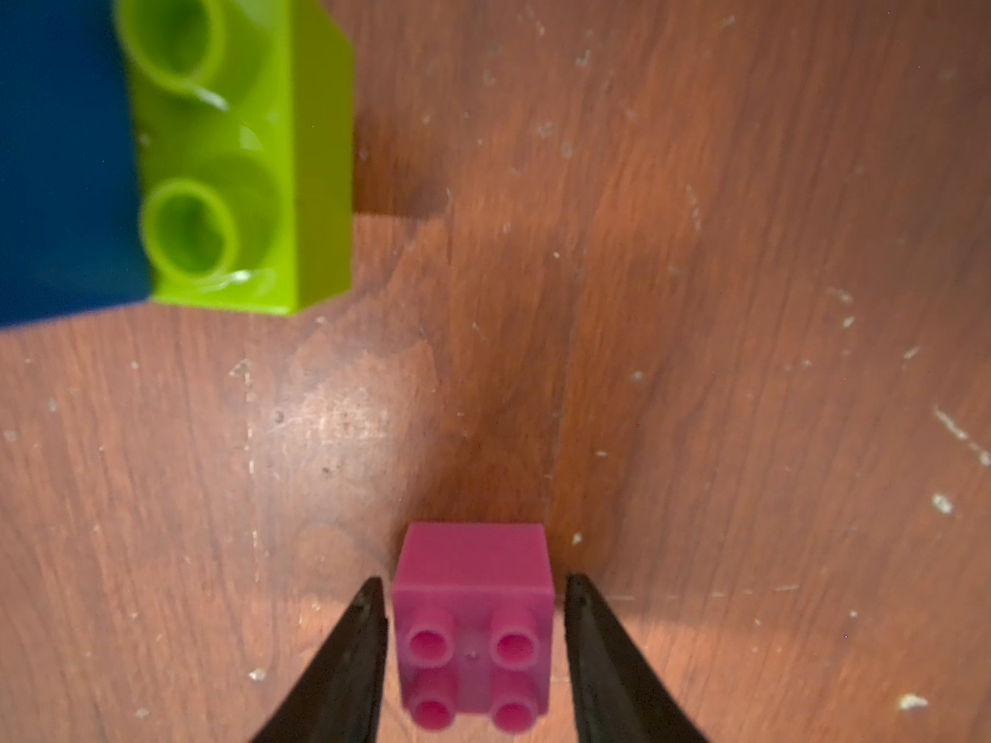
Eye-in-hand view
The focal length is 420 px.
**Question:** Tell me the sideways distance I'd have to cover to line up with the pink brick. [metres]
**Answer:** left by 0.002 meters

